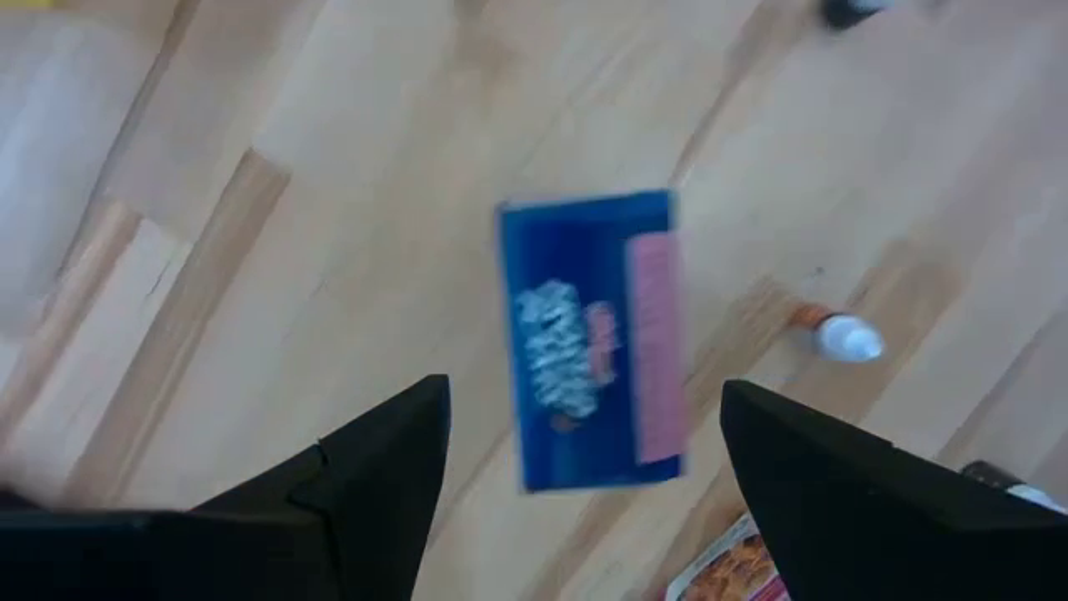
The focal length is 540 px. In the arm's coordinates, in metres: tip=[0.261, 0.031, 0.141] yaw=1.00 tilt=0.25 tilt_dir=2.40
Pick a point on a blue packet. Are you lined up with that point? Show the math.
Blue packet: at (594, 341)
Going straight down, the gripper lands at: (580, 381)
Gap right in the image ~ 0.003 m
Gap up in the image ~ 0.009 m
Image right, in the arm's axes = (cos(yaw), sin(yaw)) = (cos(1.00), sin(1.00)) = (0.540, 0.841)
Image up, in the arm's axes = (-sin(yaw), cos(yaw)) = (-0.841, 0.540)
Move = gap right * image right + gap up * image up = 0.003 * (0.540, 0.841) + 0.009 * (-0.841, 0.540) = (-0.006, 0.007) m
Goal = tip + move = (0.261, 0.031) + (-0.006, 0.007) = (0.255, 0.038) m
Length of the move = sqrt((-0.006)**2 + 0.007**2) = 0.009 m
Lined up (within 0.02 m)? 0.009 < 0.02, so yes
